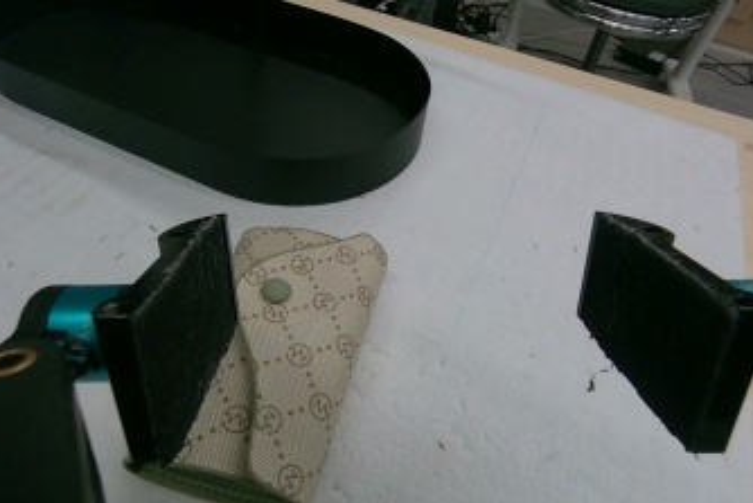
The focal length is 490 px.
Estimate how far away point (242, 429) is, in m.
0.148
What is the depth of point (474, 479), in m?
0.169
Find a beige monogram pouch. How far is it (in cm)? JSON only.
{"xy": [249, 463], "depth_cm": 13.7}
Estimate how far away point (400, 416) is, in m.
0.182
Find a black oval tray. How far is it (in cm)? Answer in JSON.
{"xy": [269, 98], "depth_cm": 31.1}
